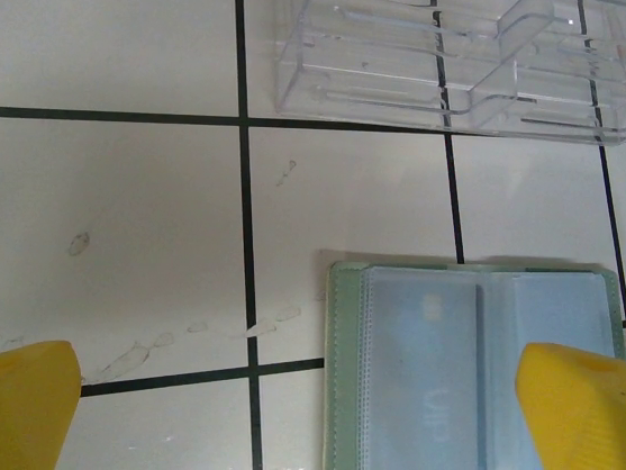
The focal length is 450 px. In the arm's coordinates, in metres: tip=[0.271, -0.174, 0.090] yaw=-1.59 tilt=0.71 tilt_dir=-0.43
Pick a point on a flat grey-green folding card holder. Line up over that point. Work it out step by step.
Flat grey-green folding card holder: at (472, 369)
Where the gripper would land: (227, 327)
Error right in the image: about 0.104 m
Error up in the image: about -0.020 m
Image right, in the arm's axes = (cos(yaw), sin(yaw)) = (cos(-1.59), sin(-1.59)) = (-0.019, -1.000)
Image up, in the arm's axes = (-sin(yaw), cos(yaw)) = (1.000, -0.019)
Move = error right * image right + error up * image up = 0.104 * (-0.019, -1.000) + (-0.020) * (1.000, -0.019) = (-0.022, -0.104) m
New position = tip + move = (0.271, -0.174) + (-0.022, -0.104) = (0.249, -0.278) m
Distance to move = sqrt((-0.022)^2 + (-0.104)^2) = 0.106 m
Lined up before moving (within 0.02 m)? 0.106 >= 0.02, so no
